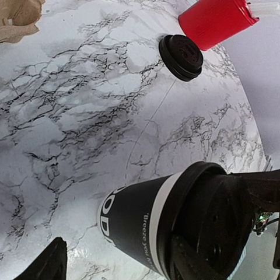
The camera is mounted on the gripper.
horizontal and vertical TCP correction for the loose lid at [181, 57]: right 10.2 centimeters / up 9.6 centimeters
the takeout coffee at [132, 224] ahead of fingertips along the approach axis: 2.4 centimeters
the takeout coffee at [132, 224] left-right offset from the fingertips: right 1.0 centimeters
